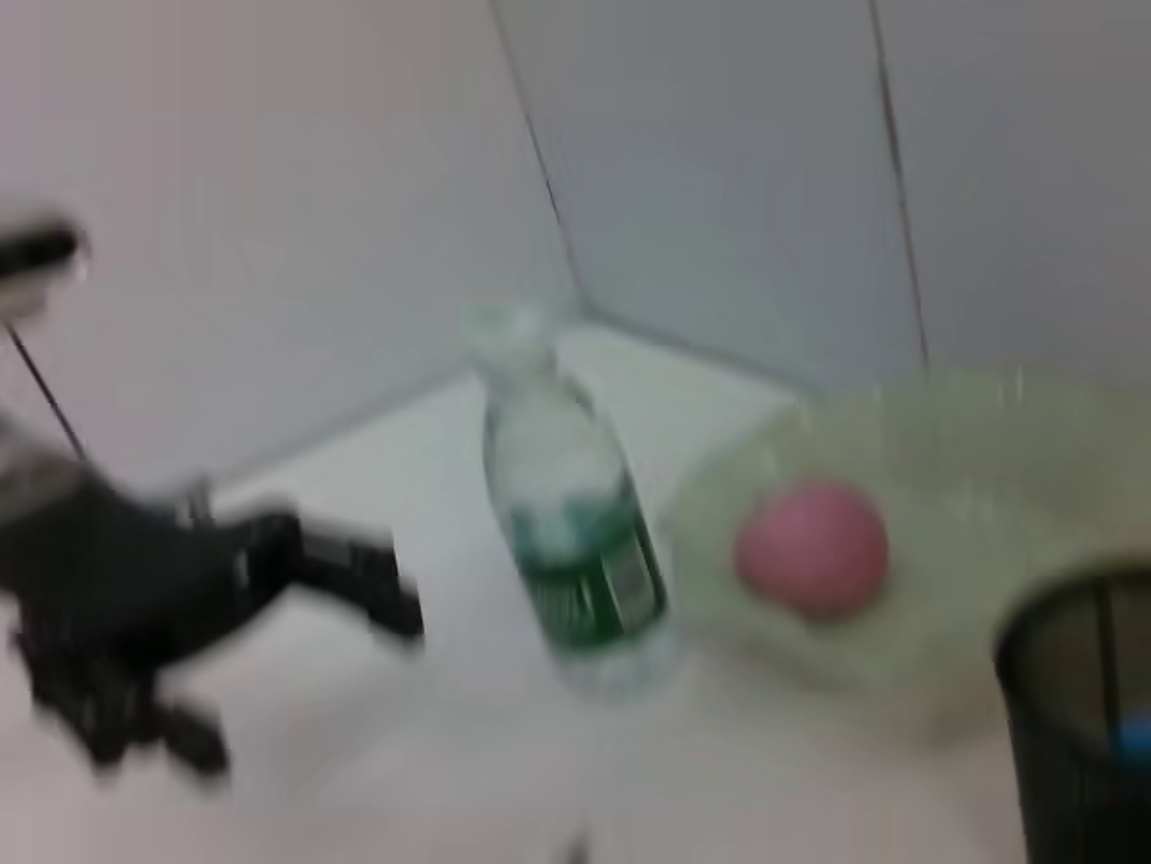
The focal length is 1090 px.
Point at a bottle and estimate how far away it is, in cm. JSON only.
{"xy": [565, 503], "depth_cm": 43.3}
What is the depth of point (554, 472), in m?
0.43
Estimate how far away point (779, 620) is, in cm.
41.4
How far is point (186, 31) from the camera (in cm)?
72.1
